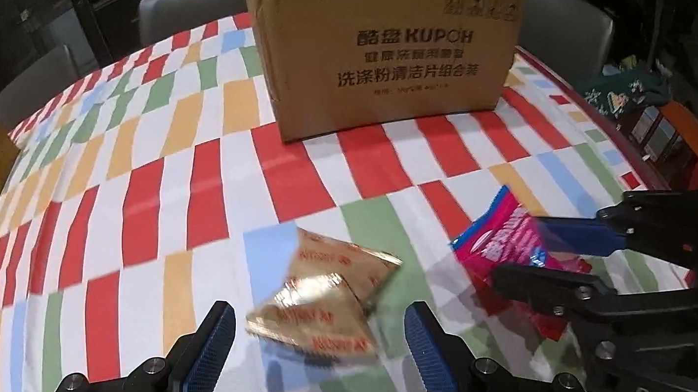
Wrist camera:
<question>Please tell me the depth of the cardboard box located at (366, 36) as seen from the camera.</question>
<answer>18.2 centimeters.</answer>
<question>What size is the gold biscuit packet located at (316, 314) along its longest edge?</question>
<answer>5.8 centimeters.</answer>
